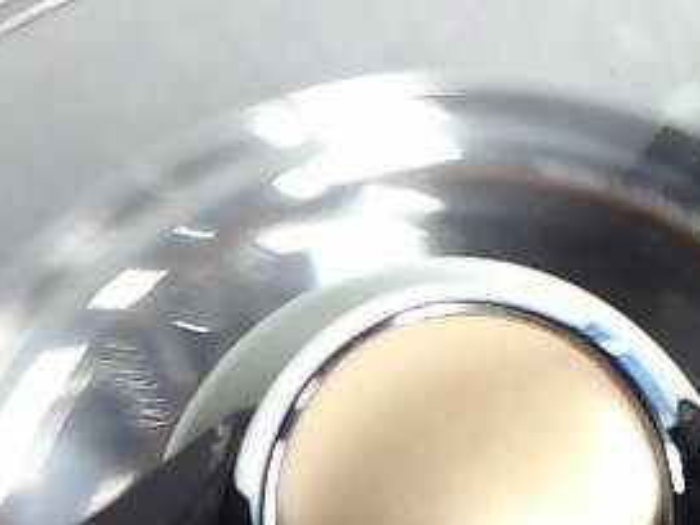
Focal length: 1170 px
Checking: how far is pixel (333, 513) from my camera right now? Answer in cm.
10.6 centimetres.
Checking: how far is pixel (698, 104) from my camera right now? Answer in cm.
18.6 centimetres.
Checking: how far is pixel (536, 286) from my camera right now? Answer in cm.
11.6 centimetres.
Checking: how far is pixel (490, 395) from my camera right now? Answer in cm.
10.9 centimetres.
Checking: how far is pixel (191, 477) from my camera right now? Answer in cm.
11.3 centimetres.
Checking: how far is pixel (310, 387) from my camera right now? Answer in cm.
11.1 centimetres.
